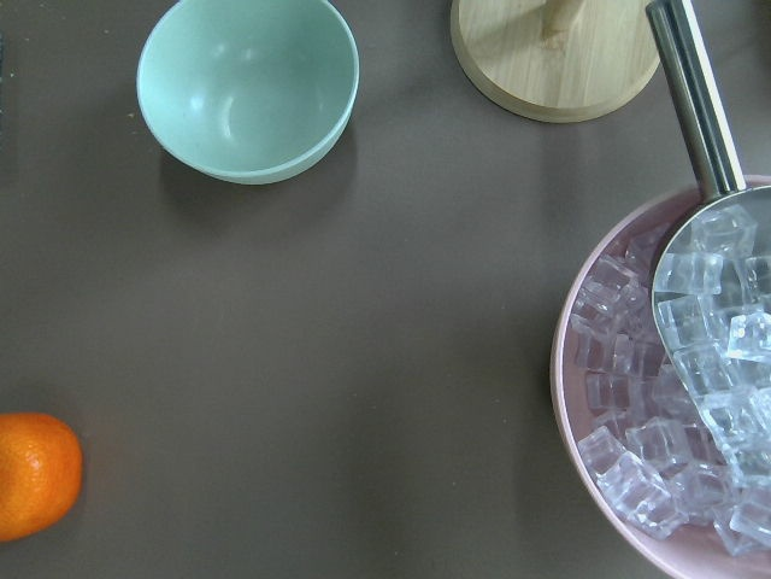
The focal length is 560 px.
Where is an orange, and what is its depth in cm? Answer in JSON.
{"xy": [41, 457], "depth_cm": 31.2}
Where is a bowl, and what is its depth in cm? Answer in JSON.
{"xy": [247, 83], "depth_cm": 38.7}
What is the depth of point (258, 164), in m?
0.375
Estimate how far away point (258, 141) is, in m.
0.382
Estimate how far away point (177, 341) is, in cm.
36.4
